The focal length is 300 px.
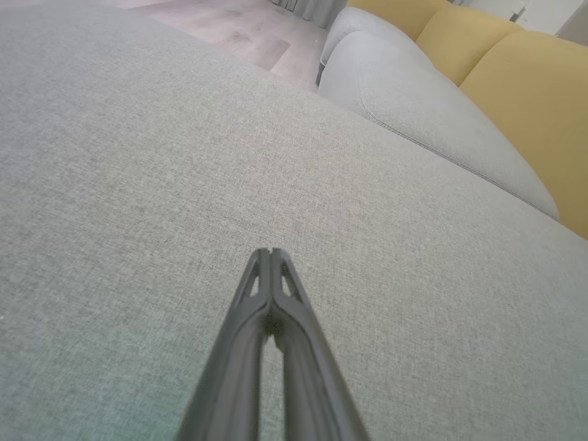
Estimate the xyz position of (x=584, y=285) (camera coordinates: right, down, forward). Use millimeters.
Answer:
(300, 67, 317)

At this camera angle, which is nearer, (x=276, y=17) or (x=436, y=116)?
(x=436, y=116)

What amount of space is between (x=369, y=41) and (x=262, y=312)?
1.38 meters

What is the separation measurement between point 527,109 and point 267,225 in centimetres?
122.0

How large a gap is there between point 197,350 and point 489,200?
369 millimetres

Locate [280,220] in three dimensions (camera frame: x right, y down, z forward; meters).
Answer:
(-0.009, 0.000, 0.190)

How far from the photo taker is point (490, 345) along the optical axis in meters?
0.20

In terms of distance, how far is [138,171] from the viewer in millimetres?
170

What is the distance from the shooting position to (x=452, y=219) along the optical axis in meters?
0.28

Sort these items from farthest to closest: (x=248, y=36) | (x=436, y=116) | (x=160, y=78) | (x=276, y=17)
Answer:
(x=276, y=17)
(x=248, y=36)
(x=436, y=116)
(x=160, y=78)

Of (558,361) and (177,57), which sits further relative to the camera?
(177,57)

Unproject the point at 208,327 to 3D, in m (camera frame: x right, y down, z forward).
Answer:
(-0.039, 0.049, 0.132)

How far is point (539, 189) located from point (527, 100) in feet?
1.75

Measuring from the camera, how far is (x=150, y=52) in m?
0.28

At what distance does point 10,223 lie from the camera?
122 mm

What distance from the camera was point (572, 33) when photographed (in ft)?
4.71

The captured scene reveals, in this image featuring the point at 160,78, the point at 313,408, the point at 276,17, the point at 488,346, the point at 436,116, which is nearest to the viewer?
the point at 313,408

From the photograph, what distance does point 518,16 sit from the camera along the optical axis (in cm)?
187.7

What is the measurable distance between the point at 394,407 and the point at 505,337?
11.4 centimetres

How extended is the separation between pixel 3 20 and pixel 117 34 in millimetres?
95

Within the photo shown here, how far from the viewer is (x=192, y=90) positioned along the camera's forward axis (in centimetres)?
25.6

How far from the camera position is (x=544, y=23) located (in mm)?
1633

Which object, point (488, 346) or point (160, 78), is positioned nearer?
point (488, 346)
